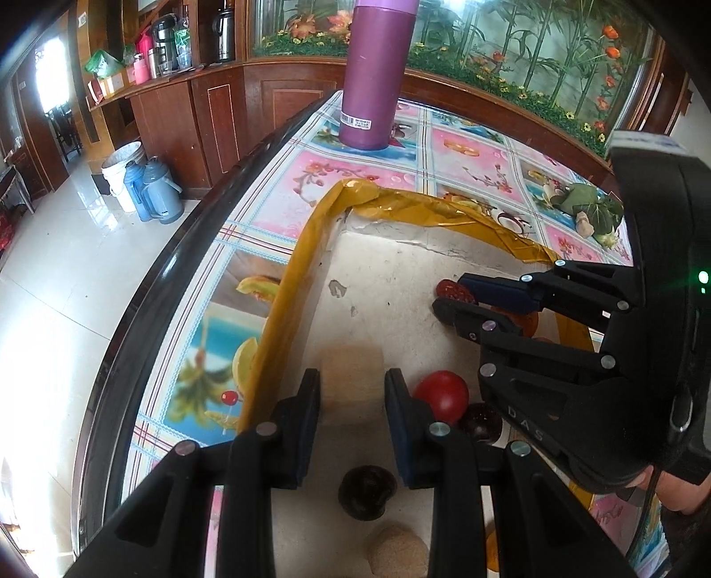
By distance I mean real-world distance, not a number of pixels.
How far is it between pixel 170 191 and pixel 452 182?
1.367m

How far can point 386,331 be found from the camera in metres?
0.159

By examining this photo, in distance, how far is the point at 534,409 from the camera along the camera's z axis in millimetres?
76

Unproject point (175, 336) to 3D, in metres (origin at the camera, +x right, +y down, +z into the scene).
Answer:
(-0.107, 0.018, 0.141)

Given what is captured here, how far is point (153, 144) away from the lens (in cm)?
93.7

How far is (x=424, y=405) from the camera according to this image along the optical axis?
0.091 meters

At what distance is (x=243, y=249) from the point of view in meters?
0.177

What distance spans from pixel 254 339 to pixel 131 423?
9.7 cm

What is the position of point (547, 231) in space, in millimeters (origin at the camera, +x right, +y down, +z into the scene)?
(226, -86, 247)

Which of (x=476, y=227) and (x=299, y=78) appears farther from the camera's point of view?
(x=299, y=78)

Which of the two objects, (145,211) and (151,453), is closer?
(151,453)

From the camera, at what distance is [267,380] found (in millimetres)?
100

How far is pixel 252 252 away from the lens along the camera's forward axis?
0.178 metres

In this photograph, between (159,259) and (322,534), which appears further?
(159,259)

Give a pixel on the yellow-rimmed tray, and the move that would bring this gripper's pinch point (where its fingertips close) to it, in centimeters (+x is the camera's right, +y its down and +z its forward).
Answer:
[285, 285], offset (-2.8, -4.4, -1.8)

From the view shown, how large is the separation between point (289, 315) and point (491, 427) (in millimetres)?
116

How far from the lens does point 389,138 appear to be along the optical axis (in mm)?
278

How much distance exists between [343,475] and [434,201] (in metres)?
0.169
